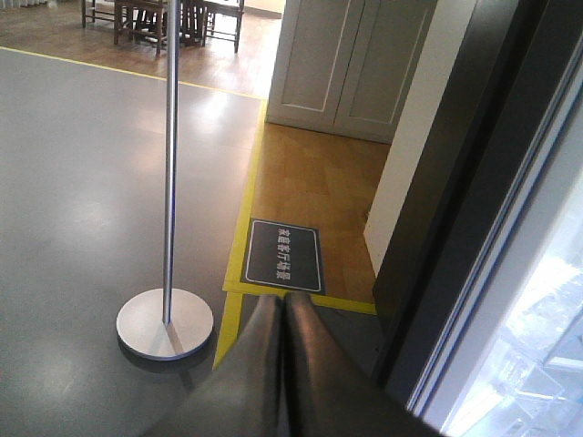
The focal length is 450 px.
What's the camera's distance to the spot at [172, 169] (meters)? Digits only. -> 1.08
Check: the spot at [32, 125] nearer than 4 meters to camera? (yes/no) -> Yes
Tell which is farther away: the spot at [383, 86] or the spot at [66, 287]. -> spot at [383, 86]
Estimate the camera's range to the spot at [311, 94]. Give it in meters. Digits only. -> 3.24
Estimate the distance from the camera to the spot at [150, 249]. Give it in meters. Digits only. -> 1.69
